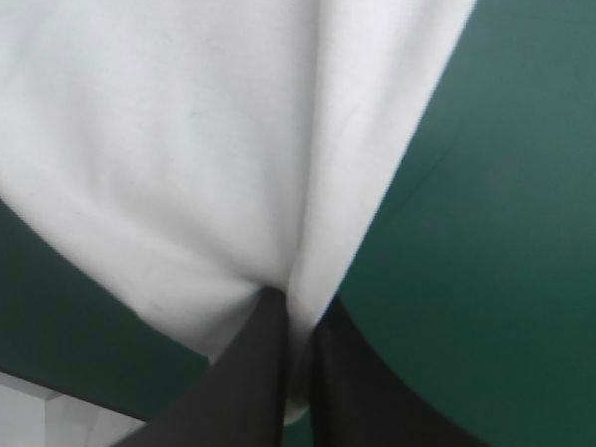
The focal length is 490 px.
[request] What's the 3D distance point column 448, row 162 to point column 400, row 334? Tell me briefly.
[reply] About 6.6 cm.
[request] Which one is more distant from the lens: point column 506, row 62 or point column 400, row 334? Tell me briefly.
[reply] Probably point column 400, row 334.
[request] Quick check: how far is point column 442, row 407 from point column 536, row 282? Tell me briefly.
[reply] Just about 6.1 cm.
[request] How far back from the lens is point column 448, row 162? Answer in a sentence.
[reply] I'd estimate 16.1 cm.
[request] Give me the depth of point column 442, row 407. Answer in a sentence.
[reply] I'd say 19.5 cm.
